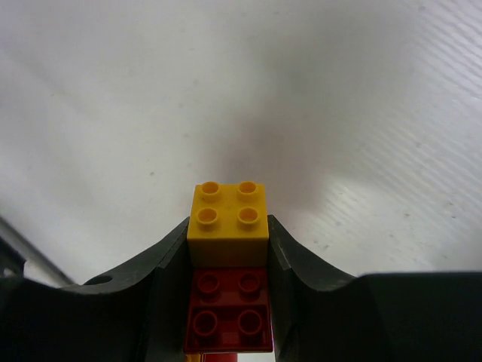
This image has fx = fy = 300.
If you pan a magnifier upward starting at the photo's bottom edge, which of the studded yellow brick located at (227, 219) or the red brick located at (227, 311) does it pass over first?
The red brick.
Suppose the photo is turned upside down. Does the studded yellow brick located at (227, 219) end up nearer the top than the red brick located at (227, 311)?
No.
